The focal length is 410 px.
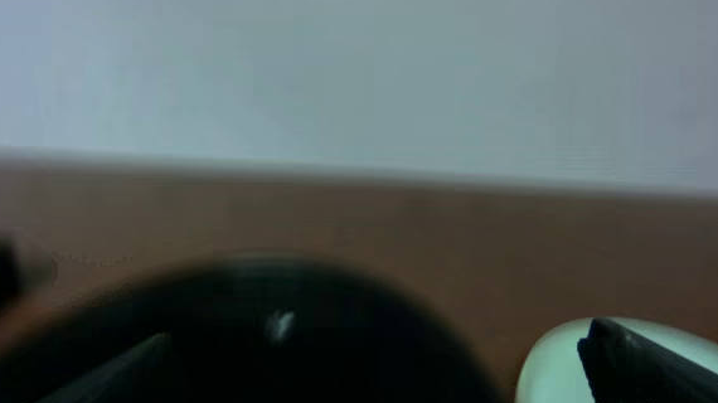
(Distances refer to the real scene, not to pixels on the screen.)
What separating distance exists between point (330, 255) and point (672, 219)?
1.492 feet

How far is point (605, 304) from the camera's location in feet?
1.23

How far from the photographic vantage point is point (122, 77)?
60.4cm

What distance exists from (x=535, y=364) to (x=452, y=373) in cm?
5.9

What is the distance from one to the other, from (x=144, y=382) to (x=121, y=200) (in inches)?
20.96

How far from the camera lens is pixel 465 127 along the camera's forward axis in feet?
1.92

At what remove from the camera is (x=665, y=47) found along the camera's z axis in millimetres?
518

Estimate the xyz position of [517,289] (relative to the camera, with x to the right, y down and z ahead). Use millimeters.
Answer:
(154, 85, 391)

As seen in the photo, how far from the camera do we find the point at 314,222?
0.50 m

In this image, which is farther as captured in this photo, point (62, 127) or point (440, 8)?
point (62, 127)

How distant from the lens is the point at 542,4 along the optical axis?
20.19 inches

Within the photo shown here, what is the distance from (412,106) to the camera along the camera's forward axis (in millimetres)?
578

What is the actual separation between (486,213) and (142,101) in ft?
1.72

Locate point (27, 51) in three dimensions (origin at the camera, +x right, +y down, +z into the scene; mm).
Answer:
(-477, -216, 601)

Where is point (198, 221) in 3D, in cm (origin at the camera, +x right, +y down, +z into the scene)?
(-19.4, 2.4, 49.8)

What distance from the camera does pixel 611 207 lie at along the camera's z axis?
551 millimetres

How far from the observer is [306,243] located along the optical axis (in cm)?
45.6

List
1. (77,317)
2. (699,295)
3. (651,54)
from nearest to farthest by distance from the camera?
1. (77,317)
2. (699,295)
3. (651,54)

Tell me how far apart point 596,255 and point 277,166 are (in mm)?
450

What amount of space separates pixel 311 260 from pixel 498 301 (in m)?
0.19

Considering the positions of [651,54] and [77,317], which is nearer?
[77,317]

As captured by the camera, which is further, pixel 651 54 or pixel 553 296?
pixel 651 54

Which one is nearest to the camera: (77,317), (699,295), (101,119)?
(77,317)
